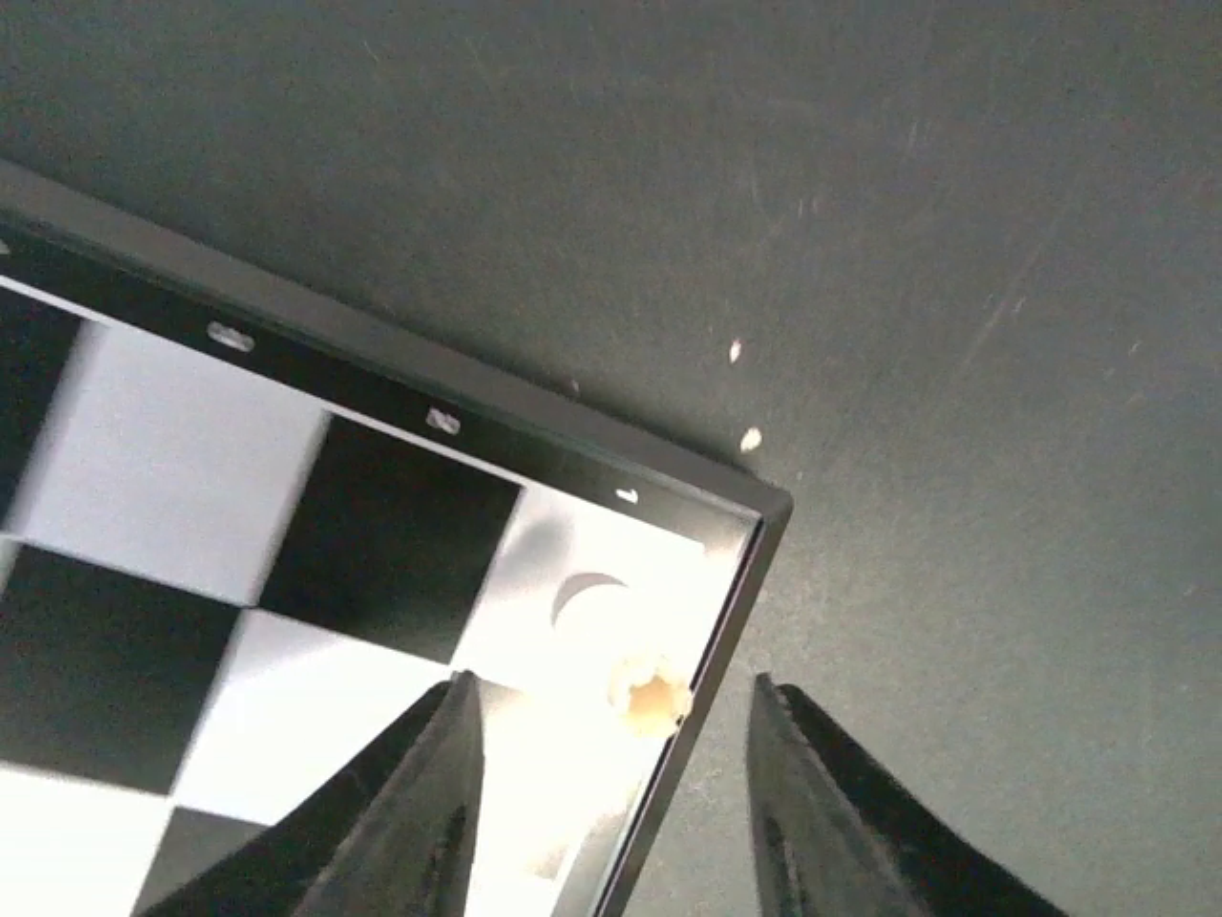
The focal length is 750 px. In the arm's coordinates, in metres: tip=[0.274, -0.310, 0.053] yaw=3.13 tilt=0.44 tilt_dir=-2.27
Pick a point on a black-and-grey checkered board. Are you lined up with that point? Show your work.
Black-and-grey checkered board: at (243, 572)
Spot straight below the gripper: (613, 714)
Error right in the picture ~ -0.049 m
Error up in the picture ~ 0.016 m
Picture right, in the arm's axes = (cos(yaw), sin(yaw)) = (cos(3.13), sin(3.13)) = (-1.000, 0.012)
Picture up, in the arm's axes = (-sin(yaw), cos(yaw)) = (-0.012, -1.000)
Move = error right * picture right + error up * picture up = -0.049 * (-1.000, 0.012) + 0.016 * (-0.012, -1.000) = (0.049, -0.017) m
Target = tip + move = (0.274, -0.310) + (0.049, -0.017) = (0.323, -0.327) m
Length of the move = sqrt(0.049**2 + (-0.017)**2) = 0.052 m
Lined up (within 0.02 m)? 0.052 >= 0.02, so no
